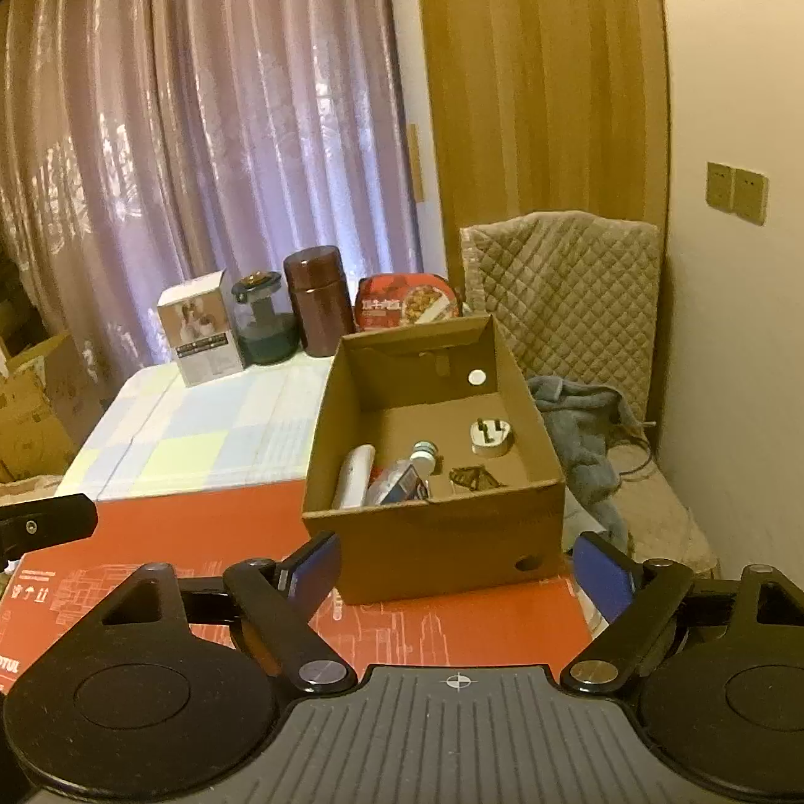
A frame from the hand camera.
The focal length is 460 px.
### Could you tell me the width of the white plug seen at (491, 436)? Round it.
0.05m

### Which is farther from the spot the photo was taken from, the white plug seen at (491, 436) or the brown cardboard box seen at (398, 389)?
the brown cardboard box

